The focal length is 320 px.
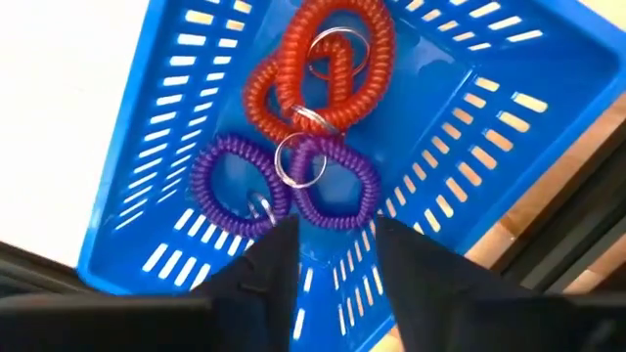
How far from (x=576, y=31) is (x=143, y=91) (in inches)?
4.53

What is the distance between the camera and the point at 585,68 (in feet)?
0.274

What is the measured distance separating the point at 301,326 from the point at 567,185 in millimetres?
142

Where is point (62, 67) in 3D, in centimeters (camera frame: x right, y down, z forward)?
(-11.8, -5.0, 14.9)

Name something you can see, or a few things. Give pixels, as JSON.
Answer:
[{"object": "blue mesh basket", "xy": [186, 127]}]

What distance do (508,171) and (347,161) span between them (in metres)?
0.060

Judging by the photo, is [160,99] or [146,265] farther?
[146,265]

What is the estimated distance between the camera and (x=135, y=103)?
94 millimetres

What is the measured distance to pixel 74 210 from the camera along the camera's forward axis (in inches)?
7.28

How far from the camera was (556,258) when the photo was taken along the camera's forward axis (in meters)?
0.150

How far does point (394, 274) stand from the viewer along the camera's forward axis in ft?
0.290

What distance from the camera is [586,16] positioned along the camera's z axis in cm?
7.2

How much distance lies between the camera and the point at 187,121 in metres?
0.129

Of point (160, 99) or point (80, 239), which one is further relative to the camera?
point (80, 239)

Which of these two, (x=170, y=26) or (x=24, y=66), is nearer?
(x=170, y=26)

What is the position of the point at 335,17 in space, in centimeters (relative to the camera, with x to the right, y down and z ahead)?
(1.0, -6.3, 12.7)

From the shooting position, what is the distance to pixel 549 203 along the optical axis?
154 mm

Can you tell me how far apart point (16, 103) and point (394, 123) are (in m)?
0.187
